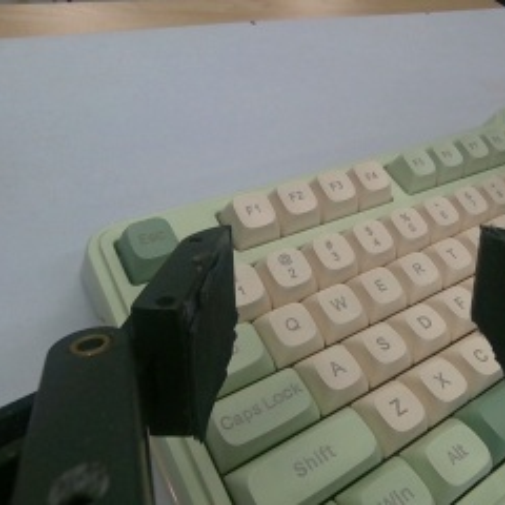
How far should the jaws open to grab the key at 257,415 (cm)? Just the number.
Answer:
1.6
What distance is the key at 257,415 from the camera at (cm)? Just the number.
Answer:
12.4
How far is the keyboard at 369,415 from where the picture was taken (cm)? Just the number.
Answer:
13.2
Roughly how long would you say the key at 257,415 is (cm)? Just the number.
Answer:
3.1
